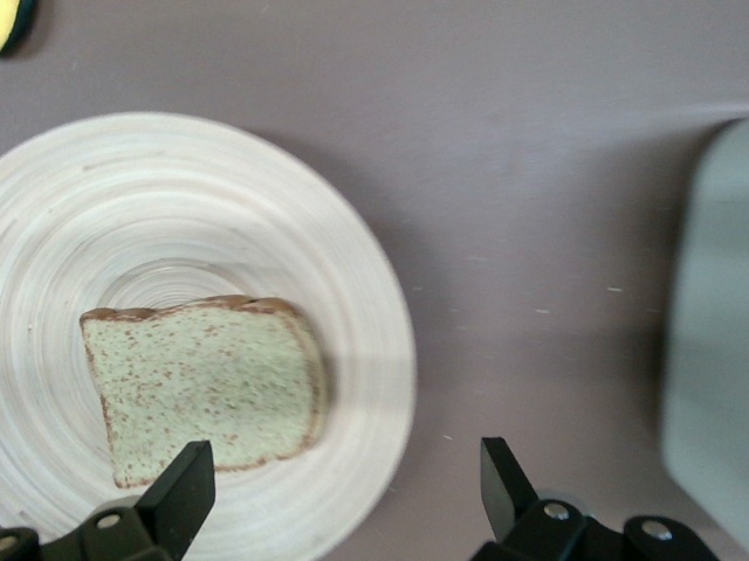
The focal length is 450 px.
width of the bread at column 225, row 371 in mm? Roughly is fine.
~147 mm
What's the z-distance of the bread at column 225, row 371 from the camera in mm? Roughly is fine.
~284 mm
